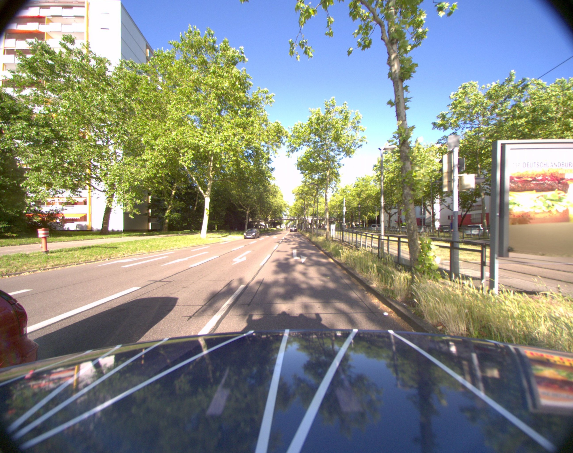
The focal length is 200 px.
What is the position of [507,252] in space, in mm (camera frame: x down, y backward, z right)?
(369, -3152, 3442)

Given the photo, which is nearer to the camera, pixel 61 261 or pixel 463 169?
pixel 463 169

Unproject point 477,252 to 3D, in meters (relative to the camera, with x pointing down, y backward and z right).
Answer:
(0.43, -3.63, 3.42)

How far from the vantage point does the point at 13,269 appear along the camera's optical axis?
7765mm

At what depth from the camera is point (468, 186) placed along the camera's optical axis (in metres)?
5.36

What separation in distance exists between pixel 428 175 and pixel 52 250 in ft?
59.4

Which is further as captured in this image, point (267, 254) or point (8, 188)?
point (8, 188)

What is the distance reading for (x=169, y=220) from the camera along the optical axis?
3186 cm

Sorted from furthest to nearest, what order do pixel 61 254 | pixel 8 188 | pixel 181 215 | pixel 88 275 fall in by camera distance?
pixel 181 215 > pixel 8 188 > pixel 61 254 > pixel 88 275

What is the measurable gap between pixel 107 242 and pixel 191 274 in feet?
41.9

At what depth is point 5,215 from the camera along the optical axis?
530 inches

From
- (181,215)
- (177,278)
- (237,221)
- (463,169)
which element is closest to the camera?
(463,169)

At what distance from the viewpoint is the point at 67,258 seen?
9853mm

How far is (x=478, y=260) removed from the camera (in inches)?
141

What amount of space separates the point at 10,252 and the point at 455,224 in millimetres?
19986

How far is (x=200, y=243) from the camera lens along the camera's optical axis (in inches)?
756

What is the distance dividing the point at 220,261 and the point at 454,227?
9.58 meters

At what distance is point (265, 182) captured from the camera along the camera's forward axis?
86.5 ft

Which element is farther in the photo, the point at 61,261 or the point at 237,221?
the point at 237,221

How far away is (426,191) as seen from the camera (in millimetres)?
4247

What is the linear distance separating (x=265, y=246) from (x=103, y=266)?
10443 mm

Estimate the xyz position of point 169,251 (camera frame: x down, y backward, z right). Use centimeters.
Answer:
(168, -1470, -862)

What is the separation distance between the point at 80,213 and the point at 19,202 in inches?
967
